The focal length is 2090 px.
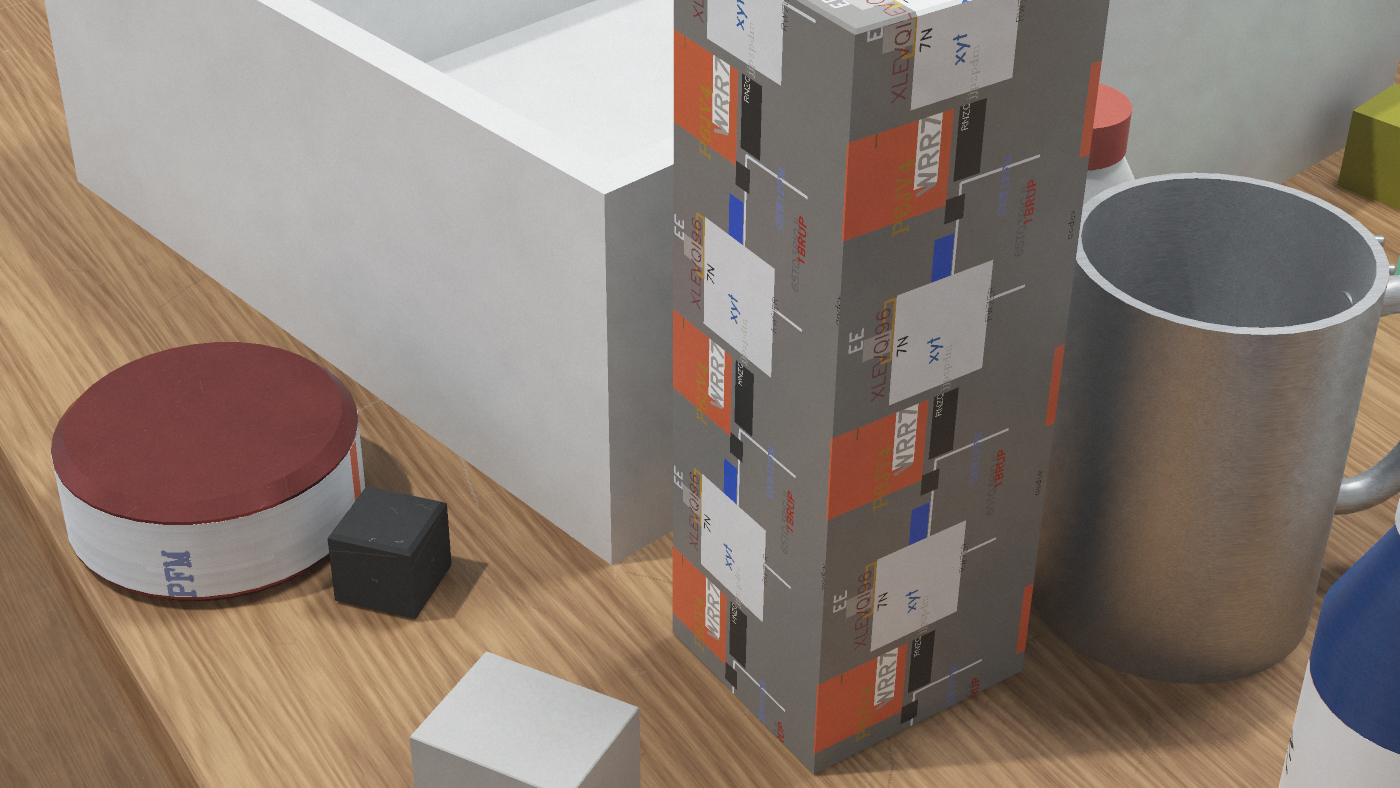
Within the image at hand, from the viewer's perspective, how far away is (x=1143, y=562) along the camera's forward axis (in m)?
0.534

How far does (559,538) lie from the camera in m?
0.600

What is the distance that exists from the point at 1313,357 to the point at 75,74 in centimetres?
44.8

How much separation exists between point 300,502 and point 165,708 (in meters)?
0.066

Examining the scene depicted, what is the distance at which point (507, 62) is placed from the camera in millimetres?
846

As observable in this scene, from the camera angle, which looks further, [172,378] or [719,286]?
[172,378]

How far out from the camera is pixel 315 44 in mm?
599

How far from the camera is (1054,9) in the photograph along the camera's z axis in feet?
1.431

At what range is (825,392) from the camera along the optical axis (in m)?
0.459

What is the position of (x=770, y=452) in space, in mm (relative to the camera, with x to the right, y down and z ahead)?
(17, 14, 488)

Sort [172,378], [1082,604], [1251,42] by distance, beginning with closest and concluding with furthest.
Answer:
[1082,604] < [172,378] < [1251,42]

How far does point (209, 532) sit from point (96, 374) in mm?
132

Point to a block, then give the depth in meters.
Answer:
[390, 552], 0.557 meters

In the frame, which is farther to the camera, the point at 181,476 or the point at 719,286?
the point at 181,476

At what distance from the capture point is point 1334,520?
2.000ft

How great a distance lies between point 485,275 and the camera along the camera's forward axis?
57.9 centimetres

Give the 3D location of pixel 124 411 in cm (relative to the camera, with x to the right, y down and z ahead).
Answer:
(-16.3, 0.5, 58.9)

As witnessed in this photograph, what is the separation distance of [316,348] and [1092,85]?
0.309 metres
